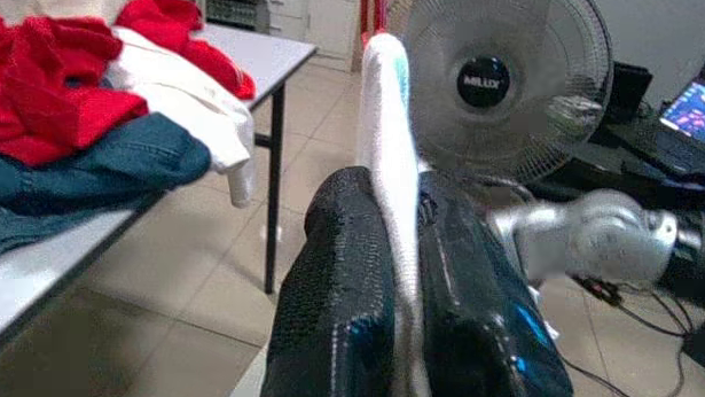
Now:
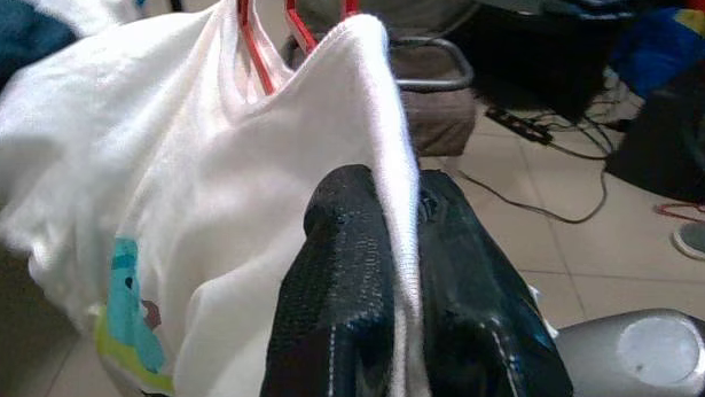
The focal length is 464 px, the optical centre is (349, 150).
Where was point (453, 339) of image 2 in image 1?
on the gripper
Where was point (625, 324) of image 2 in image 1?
out of view
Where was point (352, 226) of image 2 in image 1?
on the gripper
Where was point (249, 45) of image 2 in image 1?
hidden
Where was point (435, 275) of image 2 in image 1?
on the gripper
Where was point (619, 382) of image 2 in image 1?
out of view
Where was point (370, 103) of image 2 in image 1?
moved
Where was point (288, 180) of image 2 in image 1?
out of view
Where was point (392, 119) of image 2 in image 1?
moved
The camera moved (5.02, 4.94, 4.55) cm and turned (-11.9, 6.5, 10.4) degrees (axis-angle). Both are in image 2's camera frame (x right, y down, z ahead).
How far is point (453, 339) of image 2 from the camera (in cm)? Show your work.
Match in image 1: it moves with the camera, so can't triangulate
Depth by eye ~ 5.7 cm
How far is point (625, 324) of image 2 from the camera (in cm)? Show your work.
Match in image 1: out of view, so can't triangulate
Depth by eye ~ 36.7 cm
